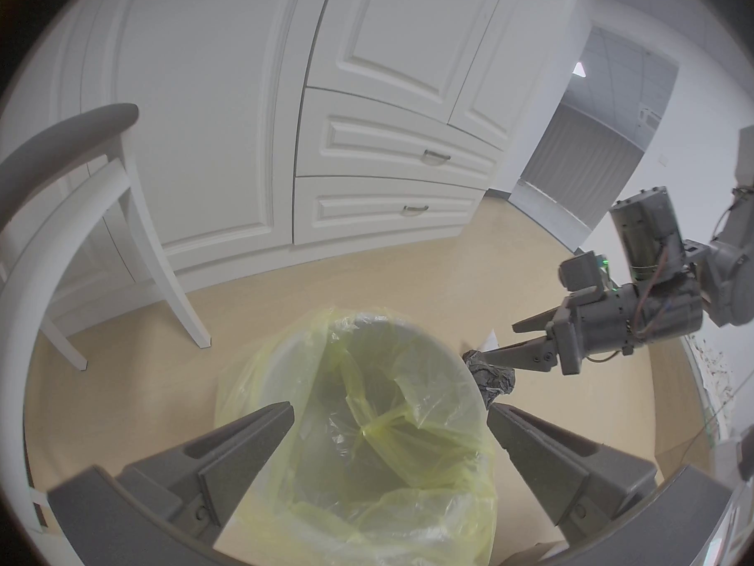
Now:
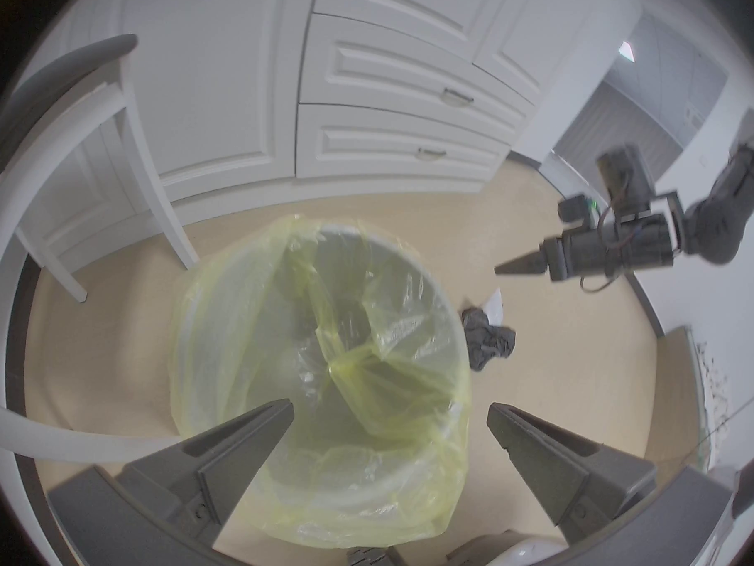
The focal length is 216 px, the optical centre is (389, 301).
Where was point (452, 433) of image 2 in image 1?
[487, 474]
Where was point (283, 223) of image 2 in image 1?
[320, 320]
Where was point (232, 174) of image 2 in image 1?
[233, 244]
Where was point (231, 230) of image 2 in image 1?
[234, 298]
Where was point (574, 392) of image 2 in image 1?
[574, 408]
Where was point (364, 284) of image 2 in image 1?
[389, 359]
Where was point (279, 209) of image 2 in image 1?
[278, 274]
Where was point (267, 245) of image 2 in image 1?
[310, 344]
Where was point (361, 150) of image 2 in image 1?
[354, 214]
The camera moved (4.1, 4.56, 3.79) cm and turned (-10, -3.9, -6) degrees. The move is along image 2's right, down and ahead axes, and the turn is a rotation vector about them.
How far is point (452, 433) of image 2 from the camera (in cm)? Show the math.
Same point in image 1: (487, 474)
Lens distortion: too large to triangulate
Depth ≈ 13.9 cm
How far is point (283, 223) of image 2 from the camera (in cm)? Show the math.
Same point in image 1: (320, 320)
Lens distortion: too large to triangulate
Depth ≈ 17.5 cm
